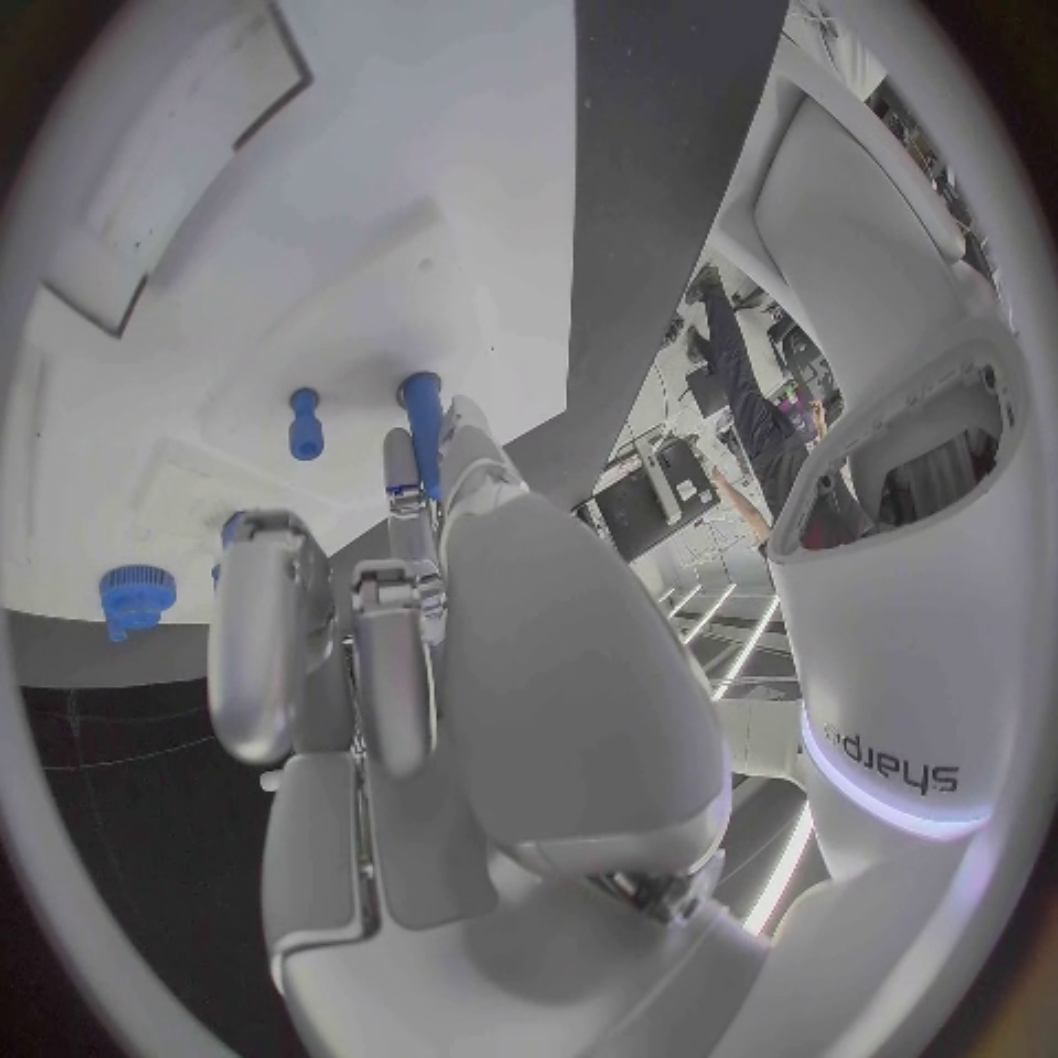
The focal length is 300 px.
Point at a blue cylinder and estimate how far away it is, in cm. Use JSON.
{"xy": [307, 430], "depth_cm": 9.0}
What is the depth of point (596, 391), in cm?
23.4
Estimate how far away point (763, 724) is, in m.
0.306
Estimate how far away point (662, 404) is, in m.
1.240
